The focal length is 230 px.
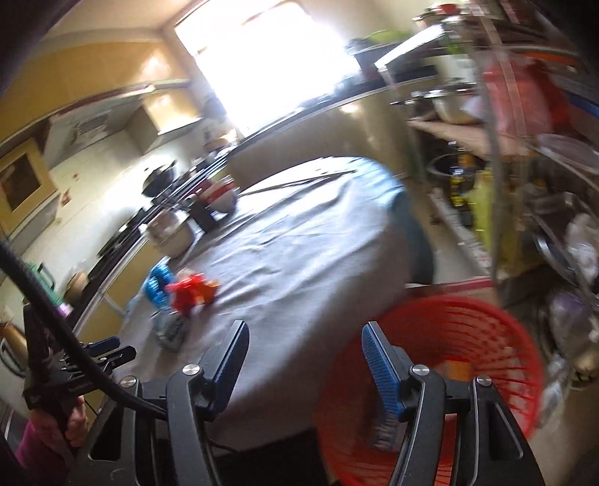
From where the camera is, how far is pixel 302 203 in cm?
49.9

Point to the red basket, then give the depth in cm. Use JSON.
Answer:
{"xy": [467, 336], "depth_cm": 22.8}

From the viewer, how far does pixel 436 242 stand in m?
0.998

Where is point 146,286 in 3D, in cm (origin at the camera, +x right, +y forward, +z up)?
(-33.1, 40.6, -4.8)

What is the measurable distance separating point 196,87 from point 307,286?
2.469 meters

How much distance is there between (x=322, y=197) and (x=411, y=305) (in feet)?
0.977

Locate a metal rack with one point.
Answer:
(524, 168)

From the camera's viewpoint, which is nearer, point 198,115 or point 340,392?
point 340,392

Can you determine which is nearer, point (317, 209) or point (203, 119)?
point (317, 209)

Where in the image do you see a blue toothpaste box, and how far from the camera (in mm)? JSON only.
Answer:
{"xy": [385, 429], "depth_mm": 218}

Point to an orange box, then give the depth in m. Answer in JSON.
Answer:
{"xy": [454, 368], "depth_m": 0.234}

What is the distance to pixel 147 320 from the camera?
47.2 centimetres

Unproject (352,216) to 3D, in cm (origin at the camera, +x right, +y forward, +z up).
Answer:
(7.6, 34.9, 7.3)

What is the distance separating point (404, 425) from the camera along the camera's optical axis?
21.2cm

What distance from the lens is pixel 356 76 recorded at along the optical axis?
1.329m

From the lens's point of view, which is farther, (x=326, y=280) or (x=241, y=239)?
(x=241, y=239)

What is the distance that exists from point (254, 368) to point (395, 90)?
1.095 meters

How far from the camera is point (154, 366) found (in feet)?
1.053

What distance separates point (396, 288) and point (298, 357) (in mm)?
142

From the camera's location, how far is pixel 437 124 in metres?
0.587

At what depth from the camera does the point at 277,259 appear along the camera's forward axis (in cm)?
37.4
